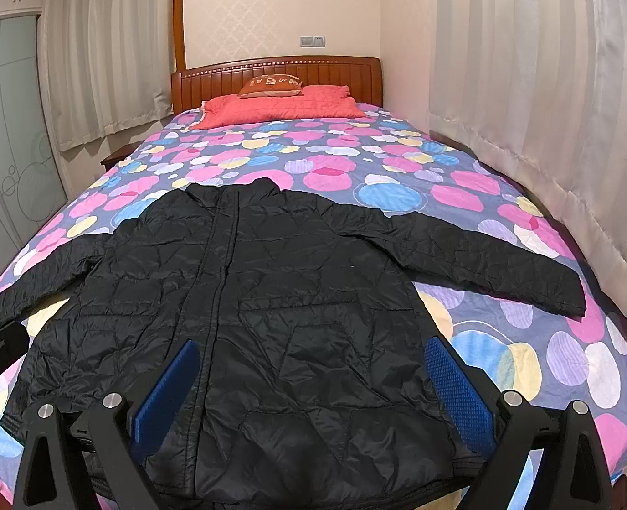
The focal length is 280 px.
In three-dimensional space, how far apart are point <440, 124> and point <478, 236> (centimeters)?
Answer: Looks like 73.0cm.
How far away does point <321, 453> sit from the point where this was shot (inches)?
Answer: It's 7.3in away.
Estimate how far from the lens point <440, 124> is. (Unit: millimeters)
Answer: I'd estimate 940mm.
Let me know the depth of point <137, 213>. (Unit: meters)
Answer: Somewhere near 0.576m.
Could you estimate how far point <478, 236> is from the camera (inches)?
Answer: That's 17.1in.
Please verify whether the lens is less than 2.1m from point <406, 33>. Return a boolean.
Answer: True
